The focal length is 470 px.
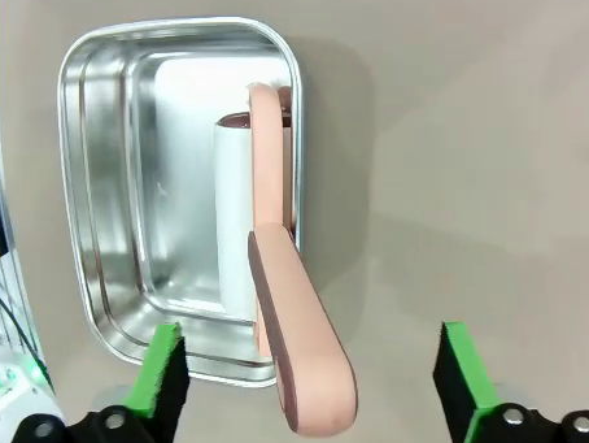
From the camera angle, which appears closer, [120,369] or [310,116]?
[310,116]

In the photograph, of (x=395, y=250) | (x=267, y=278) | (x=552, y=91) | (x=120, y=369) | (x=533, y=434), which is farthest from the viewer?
(x=120, y=369)

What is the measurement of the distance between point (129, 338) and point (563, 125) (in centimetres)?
27.6

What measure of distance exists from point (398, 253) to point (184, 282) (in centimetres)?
13.8

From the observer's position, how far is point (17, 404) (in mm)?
554

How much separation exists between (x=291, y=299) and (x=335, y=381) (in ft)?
0.125

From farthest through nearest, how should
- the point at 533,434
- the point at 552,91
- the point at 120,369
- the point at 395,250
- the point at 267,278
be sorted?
1. the point at 120,369
2. the point at 395,250
3. the point at 552,91
4. the point at 267,278
5. the point at 533,434

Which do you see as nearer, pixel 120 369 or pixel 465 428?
pixel 465 428

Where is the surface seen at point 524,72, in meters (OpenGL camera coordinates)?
(0.118, 0.077, -0.214)

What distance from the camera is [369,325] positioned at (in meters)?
0.280

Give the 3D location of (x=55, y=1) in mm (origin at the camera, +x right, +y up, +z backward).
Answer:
(-160, 144, -260)

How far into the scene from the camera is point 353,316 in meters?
0.281

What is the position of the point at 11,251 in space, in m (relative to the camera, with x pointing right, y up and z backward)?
(-0.368, -0.039, -0.534)

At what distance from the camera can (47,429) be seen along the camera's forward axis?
0.088m

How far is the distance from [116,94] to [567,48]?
25.1 centimetres

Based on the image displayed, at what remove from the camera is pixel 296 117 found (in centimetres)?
19.4

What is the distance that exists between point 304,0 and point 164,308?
0.208 m

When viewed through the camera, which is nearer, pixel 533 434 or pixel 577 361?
pixel 533 434

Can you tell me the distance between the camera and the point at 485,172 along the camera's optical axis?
23.5 centimetres

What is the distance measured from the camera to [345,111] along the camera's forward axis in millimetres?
243

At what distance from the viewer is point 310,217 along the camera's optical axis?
0.267 meters

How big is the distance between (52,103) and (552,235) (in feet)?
1.063

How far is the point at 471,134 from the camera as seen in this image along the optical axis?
0.758 feet
